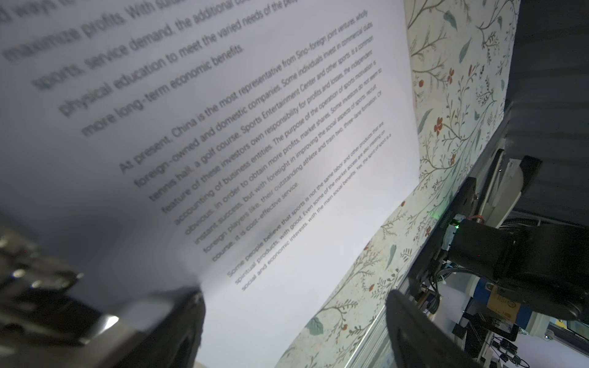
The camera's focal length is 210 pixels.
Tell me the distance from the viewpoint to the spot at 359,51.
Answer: About 12.0 cm.
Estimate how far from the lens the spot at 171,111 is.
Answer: About 7.2 cm.
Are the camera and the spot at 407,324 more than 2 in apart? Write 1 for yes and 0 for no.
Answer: 1
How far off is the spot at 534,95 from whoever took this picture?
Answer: About 38.4 cm.
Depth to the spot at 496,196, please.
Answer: About 40.5 cm.
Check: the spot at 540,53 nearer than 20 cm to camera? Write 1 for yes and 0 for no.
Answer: 0
